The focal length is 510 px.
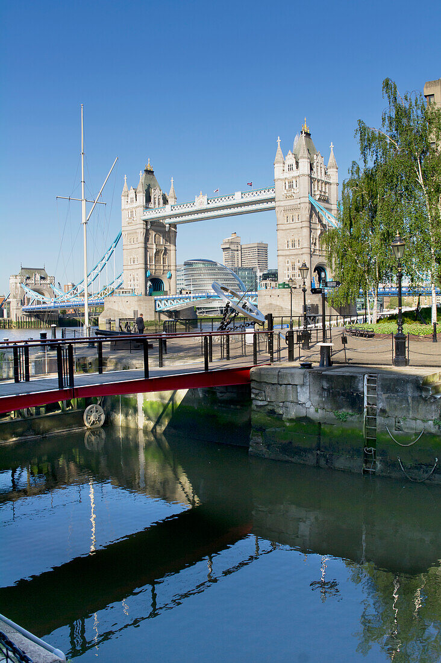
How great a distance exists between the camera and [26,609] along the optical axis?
7.57 meters

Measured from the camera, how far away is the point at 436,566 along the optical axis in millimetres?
8617

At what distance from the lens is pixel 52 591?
805cm

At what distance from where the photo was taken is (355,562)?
8.89m

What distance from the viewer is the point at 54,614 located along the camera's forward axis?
748 centimetres

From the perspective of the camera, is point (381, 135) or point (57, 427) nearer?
point (57, 427)

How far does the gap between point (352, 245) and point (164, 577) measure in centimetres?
2405

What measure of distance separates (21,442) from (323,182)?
56152 millimetres

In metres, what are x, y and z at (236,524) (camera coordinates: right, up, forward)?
(0.33, -4.04, 10.63)

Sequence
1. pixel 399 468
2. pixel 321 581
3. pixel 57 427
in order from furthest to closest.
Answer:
1. pixel 57 427
2. pixel 399 468
3. pixel 321 581

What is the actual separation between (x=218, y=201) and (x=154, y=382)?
62808 millimetres

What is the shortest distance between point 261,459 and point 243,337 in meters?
3.74

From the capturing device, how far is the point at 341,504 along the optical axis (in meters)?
11.1

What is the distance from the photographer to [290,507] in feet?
36.9

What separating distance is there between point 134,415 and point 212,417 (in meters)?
3.91

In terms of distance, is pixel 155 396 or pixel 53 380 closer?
pixel 53 380

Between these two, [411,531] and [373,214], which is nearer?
[411,531]

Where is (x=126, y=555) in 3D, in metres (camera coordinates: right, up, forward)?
(-1.73, -4.13, 9.38)

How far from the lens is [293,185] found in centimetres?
6316

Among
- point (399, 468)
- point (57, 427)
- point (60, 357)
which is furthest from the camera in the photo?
point (57, 427)

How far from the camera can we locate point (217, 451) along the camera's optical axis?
15680 millimetres

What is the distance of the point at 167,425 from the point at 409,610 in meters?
11.9

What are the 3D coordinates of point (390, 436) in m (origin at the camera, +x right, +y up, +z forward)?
(4.10, -2.52, 12.22)
